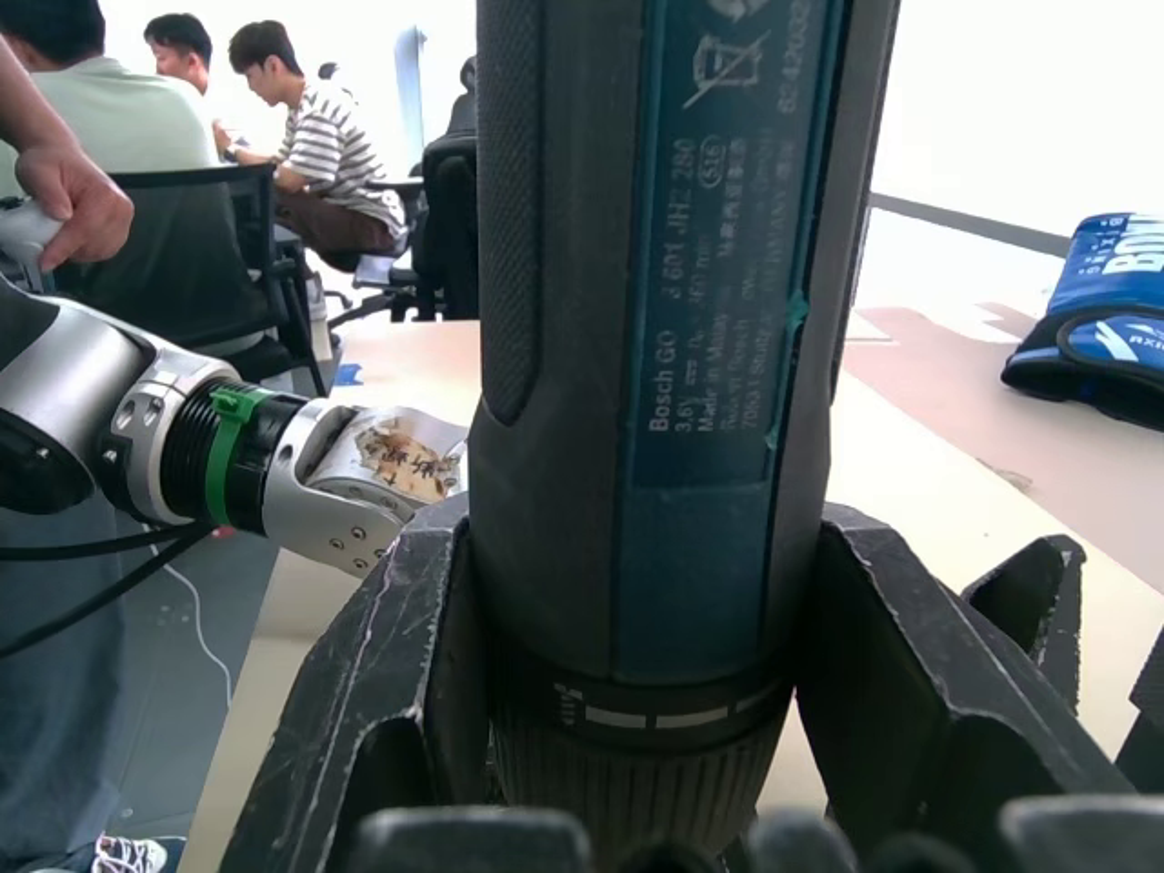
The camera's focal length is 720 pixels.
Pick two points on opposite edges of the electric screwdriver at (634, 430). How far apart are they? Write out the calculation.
Actual size ≈ 3.3 cm
Edge pixels: (474, 427), (828, 434)
Size in pixels = √((828 - 474)² + (434 - 427)²) = 354 px
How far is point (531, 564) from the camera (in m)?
0.07
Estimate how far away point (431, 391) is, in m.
0.50
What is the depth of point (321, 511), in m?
0.25
